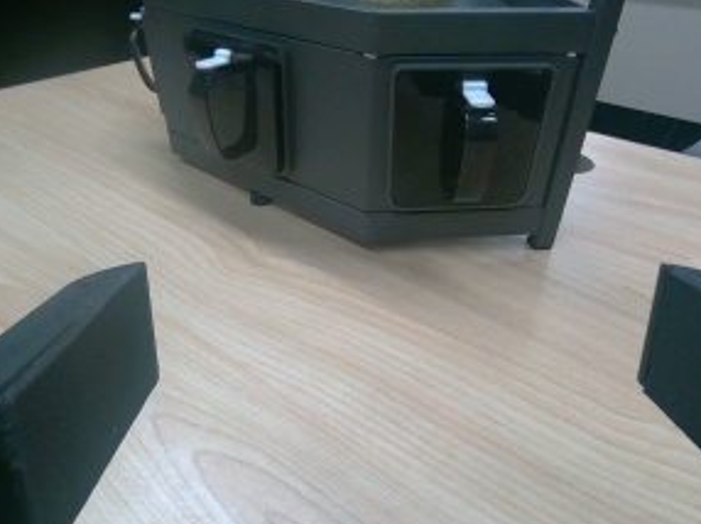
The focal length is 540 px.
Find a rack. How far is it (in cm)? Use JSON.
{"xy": [334, 111], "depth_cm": 32.9}
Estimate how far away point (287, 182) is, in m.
0.393
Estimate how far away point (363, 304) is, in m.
0.325
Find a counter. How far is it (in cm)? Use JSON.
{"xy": [383, 383], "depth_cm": 27.1}
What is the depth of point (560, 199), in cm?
35.8
